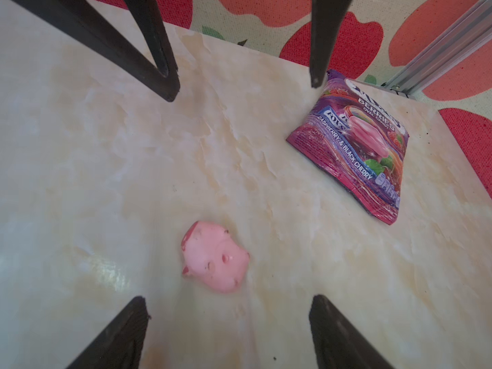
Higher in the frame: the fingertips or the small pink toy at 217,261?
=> The small pink toy at 217,261.
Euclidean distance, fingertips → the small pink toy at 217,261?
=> About 38 mm.
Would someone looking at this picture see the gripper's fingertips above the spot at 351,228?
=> No.
